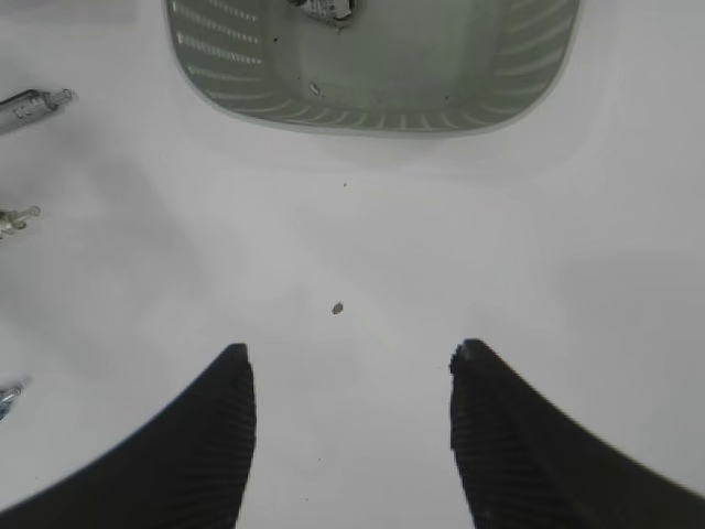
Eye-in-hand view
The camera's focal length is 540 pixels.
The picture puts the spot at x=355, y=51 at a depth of 0.287 m.
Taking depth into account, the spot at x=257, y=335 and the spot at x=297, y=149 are 0.110 m apart.
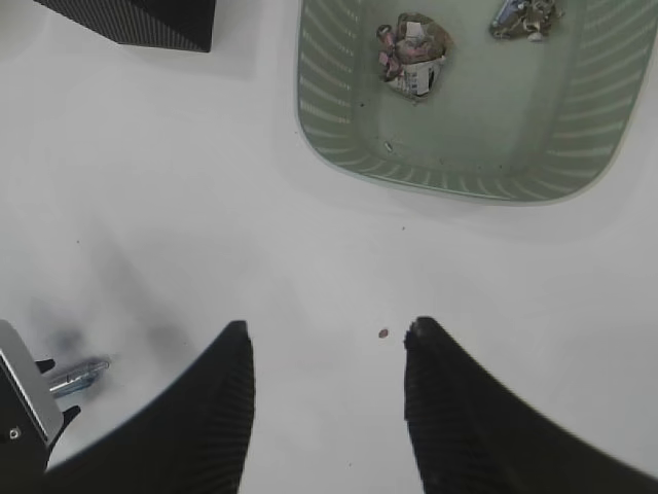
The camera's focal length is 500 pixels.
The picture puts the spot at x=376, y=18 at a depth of 0.322 m.
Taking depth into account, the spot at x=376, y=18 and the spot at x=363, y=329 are 0.202 m apart.
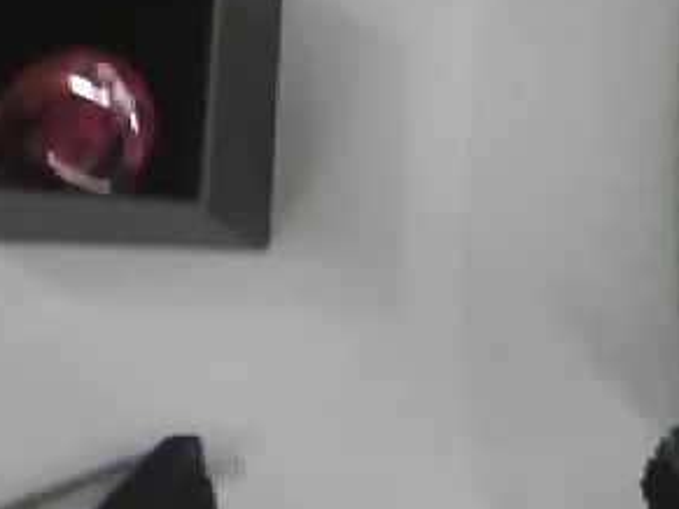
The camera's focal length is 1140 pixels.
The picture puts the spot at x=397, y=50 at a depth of 0.288 m.
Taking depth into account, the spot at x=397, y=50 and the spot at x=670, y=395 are 0.110 m apart.
